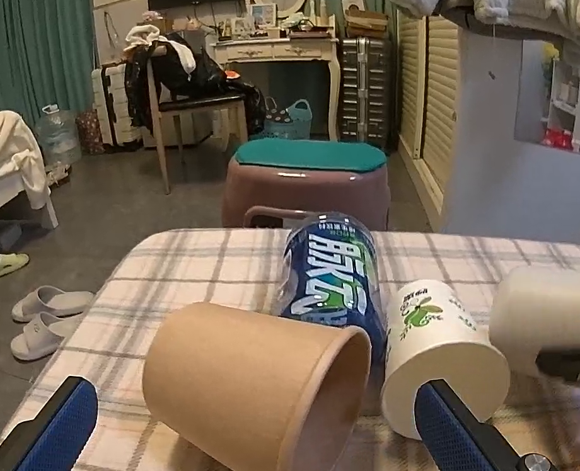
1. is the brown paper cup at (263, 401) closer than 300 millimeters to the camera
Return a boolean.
true
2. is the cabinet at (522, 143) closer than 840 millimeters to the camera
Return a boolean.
false
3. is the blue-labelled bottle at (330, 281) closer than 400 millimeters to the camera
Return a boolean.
true
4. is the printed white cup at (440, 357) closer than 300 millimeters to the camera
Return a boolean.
true
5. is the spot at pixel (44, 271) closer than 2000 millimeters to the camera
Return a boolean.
true
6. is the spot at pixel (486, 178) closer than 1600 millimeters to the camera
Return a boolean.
true
